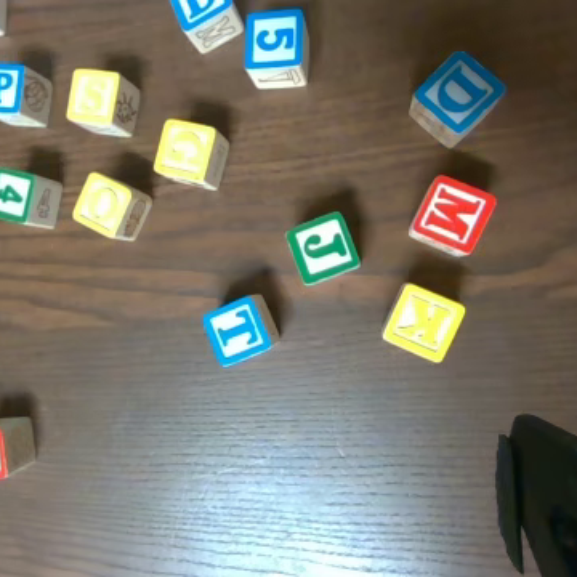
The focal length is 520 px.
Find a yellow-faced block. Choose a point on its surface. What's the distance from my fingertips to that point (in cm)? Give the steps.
Where the fingertips would meet: at (223, 477), depth: about 9.5 cm
Yellow-faced block: at (427, 314), depth: about 25.0 cm
Forward = object depth - fingertip depth = 25.0 - 9.5 = 15.5 cm
Right of the fingertips: about 9.8 cm
Down from the fingertips: about -2.1 cm
Distance = sqrt(forward^2 + right^2 + down^2) = sqrt(15.5^2 + 9.8^2 + (-2.1)^2) = 18.5 cm
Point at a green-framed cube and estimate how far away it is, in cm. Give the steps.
Position in the image: (319, 241)
Edge pixels: (295, 259), (352, 237)
Size in pixels = sqrt((352 - 295)^2 + (259 - 237)^2) = 61 px
Actual size: about 3.0 cm
Distance = focal length * actual size / size in pixels = 520 * 3.0 / 61 = 25.6 cm
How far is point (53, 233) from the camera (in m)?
0.34
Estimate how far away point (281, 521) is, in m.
0.30
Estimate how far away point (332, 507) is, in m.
0.29
